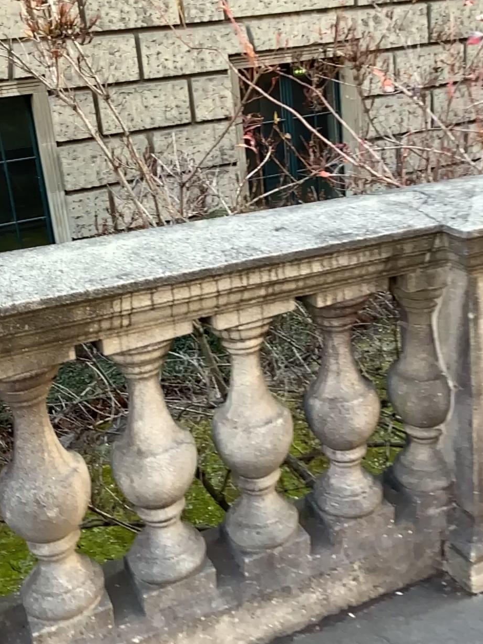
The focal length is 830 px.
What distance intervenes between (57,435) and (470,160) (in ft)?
4.29

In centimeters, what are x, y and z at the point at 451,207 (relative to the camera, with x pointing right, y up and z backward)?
(51, 28, -197)

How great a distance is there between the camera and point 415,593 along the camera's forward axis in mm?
2306

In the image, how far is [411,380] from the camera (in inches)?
88.2

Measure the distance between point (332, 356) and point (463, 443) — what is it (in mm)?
445

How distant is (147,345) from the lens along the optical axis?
184 cm

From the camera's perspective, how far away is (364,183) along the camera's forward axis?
2401 millimetres

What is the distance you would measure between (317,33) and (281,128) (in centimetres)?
59

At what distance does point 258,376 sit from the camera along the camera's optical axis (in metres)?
2.04

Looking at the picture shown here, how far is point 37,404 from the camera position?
1830mm

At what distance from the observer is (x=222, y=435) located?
6.70 feet

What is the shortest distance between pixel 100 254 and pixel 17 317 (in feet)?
0.78

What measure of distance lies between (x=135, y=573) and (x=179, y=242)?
792 mm

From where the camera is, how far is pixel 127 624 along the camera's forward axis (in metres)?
2.03

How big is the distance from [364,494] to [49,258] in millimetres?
1059

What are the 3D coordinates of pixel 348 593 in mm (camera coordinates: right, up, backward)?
(282, -705, -2245)

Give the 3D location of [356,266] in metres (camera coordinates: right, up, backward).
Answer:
(0.26, 0.13, -1.90)

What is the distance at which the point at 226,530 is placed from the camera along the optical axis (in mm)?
2182
